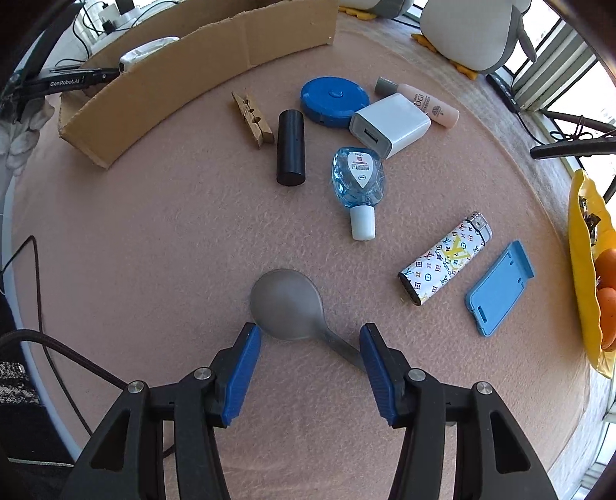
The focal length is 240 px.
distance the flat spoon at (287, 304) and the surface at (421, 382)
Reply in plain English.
The distance separating the flat spoon at (287, 304) and the surface at (421, 382) is roughly 7.6 centimeters.
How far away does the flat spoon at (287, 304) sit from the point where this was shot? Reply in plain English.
From the viewpoint of this photo, the flat spoon at (287, 304) is 12.3 centimeters away.
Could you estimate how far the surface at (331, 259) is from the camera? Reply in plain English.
Relative to the camera, the surface at (331, 259) sits at a depth of 13.1 centimeters.
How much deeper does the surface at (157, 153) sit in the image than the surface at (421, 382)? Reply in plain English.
The offset in depth of the surface at (157, 153) relative to the surface at (421, 382) is 6.7 centimeters.
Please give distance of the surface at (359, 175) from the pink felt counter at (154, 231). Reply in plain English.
Measured in 3D, the distance from the surface at (359, 175) to the pink felt counter at (154, 231) is 13.0 centimeters.
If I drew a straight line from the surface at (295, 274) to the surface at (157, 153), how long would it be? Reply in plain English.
The surface at (157, 153) lies at a distance from the surface at (295, 274) of about 13.9 centimeters.
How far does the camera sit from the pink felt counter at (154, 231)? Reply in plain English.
The pink felt counter at (154, 231) lies at roughly 12.8 centimeters from the camera.
